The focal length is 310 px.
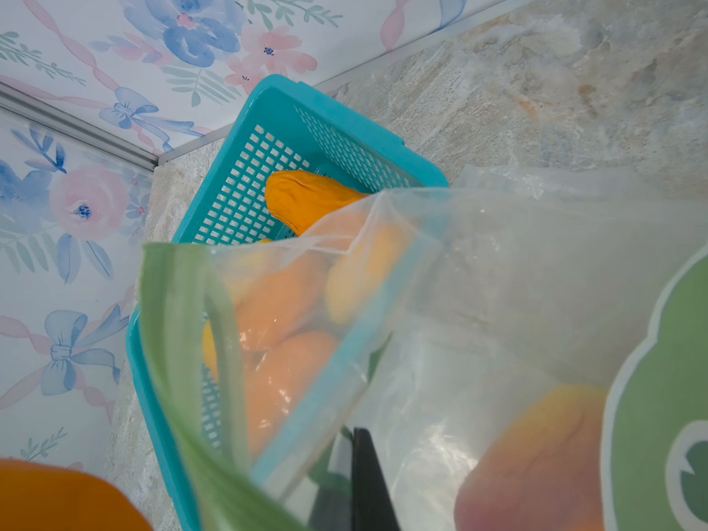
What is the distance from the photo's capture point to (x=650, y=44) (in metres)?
0.25

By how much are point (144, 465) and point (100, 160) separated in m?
0.55

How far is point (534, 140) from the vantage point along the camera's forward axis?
281 millimetres

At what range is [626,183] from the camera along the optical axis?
0.789ft

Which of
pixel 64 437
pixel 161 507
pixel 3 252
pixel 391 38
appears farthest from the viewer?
pixel 64 437

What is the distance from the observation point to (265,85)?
0.32 meters

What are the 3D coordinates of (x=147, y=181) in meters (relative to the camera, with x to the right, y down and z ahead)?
(-0.470, -0.179, 0.719)

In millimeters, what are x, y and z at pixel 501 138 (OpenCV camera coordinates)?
(141, -113, 297)

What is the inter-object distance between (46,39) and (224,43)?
247 millimetres

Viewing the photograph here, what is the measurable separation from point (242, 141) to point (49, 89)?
0.44 m

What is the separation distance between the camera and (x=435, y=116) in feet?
1.11

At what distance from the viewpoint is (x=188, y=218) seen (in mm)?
360

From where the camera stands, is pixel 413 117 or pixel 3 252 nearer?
pixel 413 117

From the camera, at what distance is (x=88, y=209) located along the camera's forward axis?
63.2 centimetres

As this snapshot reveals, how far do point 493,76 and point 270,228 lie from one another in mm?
302

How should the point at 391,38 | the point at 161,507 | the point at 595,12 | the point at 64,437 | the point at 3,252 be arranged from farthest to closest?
the point at 64,437 > the point at 3,252 > the point at 161,507 > the point at 391,38 > the point at 595,12

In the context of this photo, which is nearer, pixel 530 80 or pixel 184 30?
pixel 530 80

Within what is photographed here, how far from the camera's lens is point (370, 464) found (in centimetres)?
7.7

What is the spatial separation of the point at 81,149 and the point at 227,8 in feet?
1.55

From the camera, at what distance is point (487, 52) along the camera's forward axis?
12.63 inches

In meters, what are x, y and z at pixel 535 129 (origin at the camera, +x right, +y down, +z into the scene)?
(0.165, -0.116, 0.282)

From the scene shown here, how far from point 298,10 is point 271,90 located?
116 mm

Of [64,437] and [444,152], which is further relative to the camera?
[64,437]
